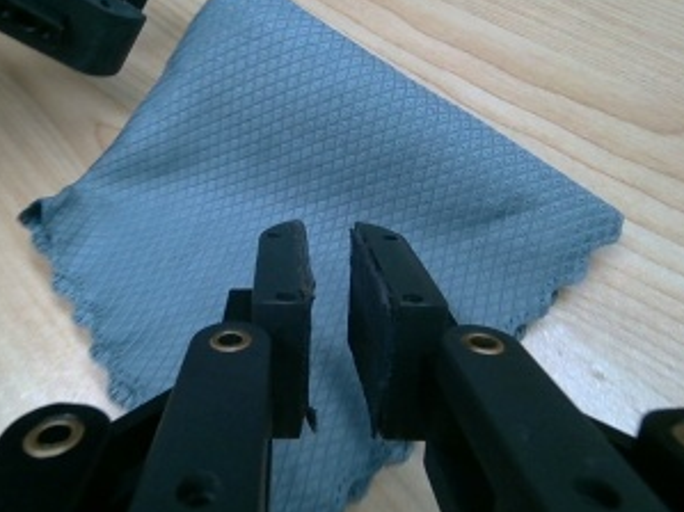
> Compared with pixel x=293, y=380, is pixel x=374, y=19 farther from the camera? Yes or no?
Yes
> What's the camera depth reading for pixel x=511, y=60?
Approx. 7.0 inches
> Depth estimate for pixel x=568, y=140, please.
Approx. 6.3 inches
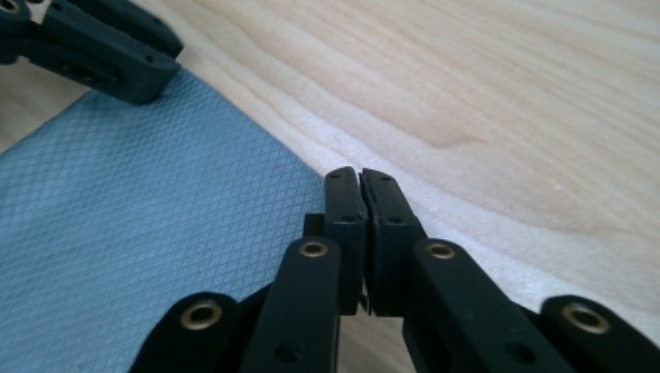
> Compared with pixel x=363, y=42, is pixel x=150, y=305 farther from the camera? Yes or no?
No
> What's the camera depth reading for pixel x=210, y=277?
Approx. 4.3 inches
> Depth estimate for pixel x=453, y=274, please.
Approx. 2.4 inches
